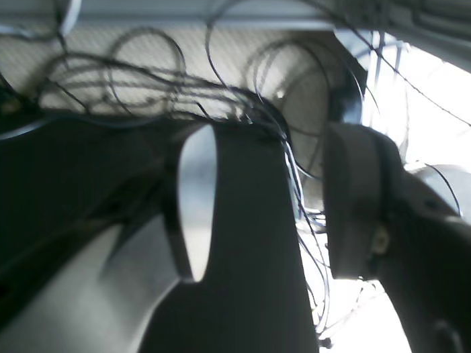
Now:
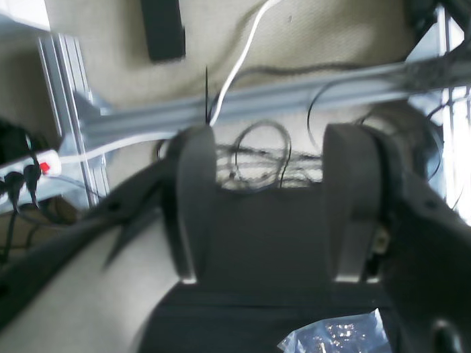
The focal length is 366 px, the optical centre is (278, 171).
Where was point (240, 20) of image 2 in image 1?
out of view
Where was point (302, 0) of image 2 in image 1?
out of view
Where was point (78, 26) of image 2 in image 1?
out of view
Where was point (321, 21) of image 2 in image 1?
out of view
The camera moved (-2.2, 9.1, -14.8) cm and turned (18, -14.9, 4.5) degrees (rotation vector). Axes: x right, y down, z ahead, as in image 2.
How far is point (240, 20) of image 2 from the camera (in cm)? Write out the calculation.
Same point in image 1: out of view, so can't triangulate
Depth ≈ 57.4 cm
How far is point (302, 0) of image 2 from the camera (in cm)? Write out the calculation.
Same point in image 1: out of view, so can't triangulate
Depth ≈ 55.8 cm
